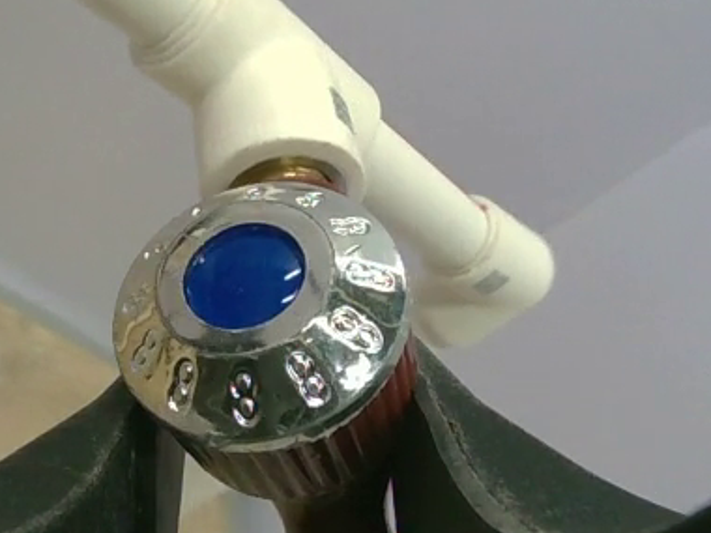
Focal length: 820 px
A string stretched from point (133, 101) to point (307, 230) would measure 19.3 inches.
From where the picture was taken, point (448, 36) is about 22.8 inches away.
Between point (448, 36) and point (390, 489), the distance is 19.7 inches.
